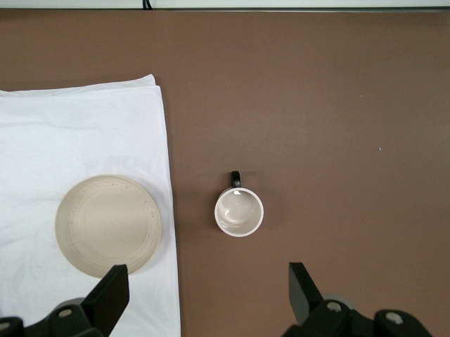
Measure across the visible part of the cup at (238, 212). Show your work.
True span ≈ 10.1 cm
Opposite edges: (228, 233), (250, 190)
Span in pixels = √((250 − 228)² + (233 − 190)²) = 48 px
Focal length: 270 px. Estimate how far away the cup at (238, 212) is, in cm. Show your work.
Distance from the camera = focal length × true span ÷ span in pixels = 270 × 10.1 ÷ 48 = 56.8 cm
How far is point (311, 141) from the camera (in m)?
0.61
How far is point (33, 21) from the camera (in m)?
0.59
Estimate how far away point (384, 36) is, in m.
0.60
